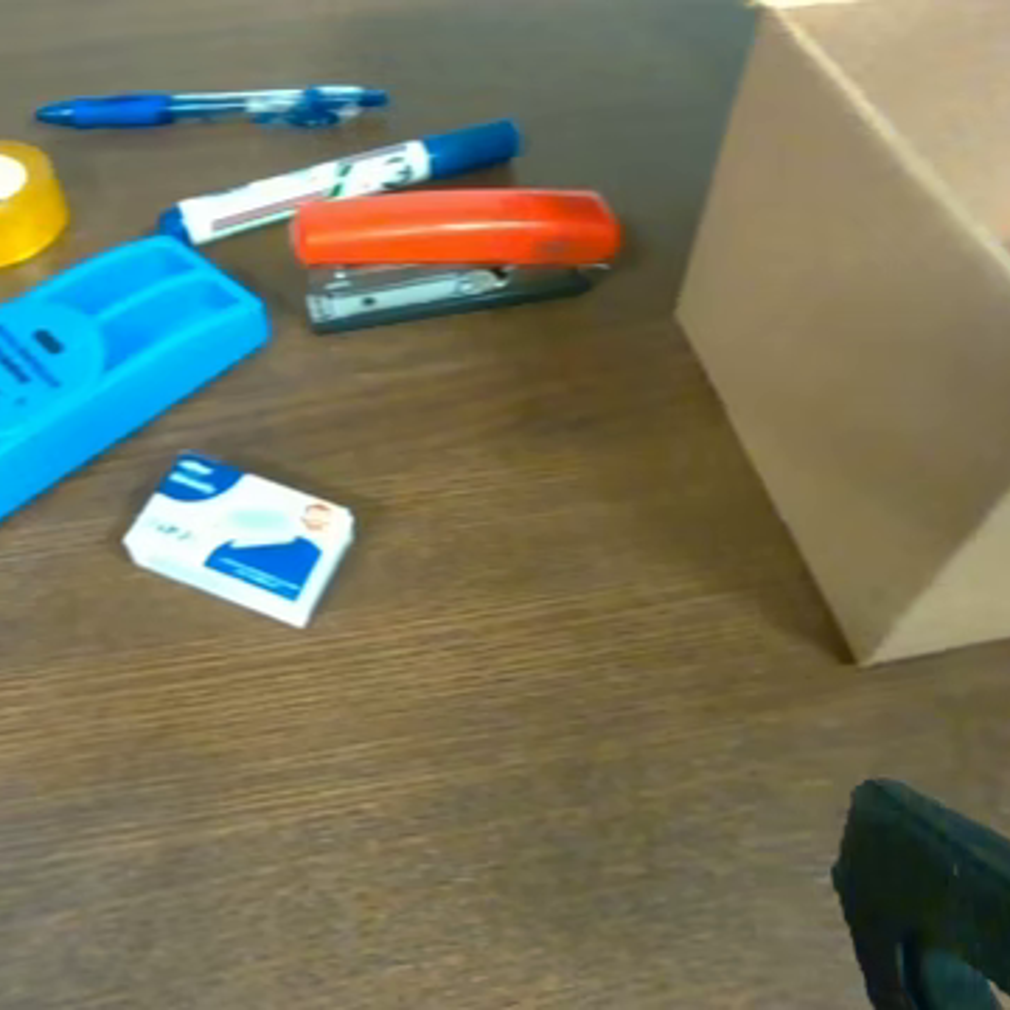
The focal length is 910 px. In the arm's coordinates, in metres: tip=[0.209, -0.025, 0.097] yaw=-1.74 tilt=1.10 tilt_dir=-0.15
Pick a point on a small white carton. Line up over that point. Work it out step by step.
Small white carton: pixel (237, 540)
Going straight down, the gripper lands at: (412, 999)
Gap right in the image ≈ -0.046 m
Gap up in the image ≈ 0.102 m
Image right, in the arm's axes = (cos(yaw), sin(yaw)) = (cos(-1.74), sin(-1.74)) = (-0.168, -0.986)
Image up, in the arm's axes = (-sin(yaw), cos(yaw)) = (0.986, -0.168)
Move = gap right · image right + gap up · image up = -0.046 · (-0.168, -0.986) + 0.102 · (0.986, -0.168) = (0.108, 0.028) m
Target = tip + move = (0.209, -0.025) + (0.108, 0.028) = (0.317, 0.003) m
Distance to move = √(0.108² + 0.028²) = 0.112 m
Lined up before the move (within 0.02 m)? 0.112 ≥ 0.02, so no
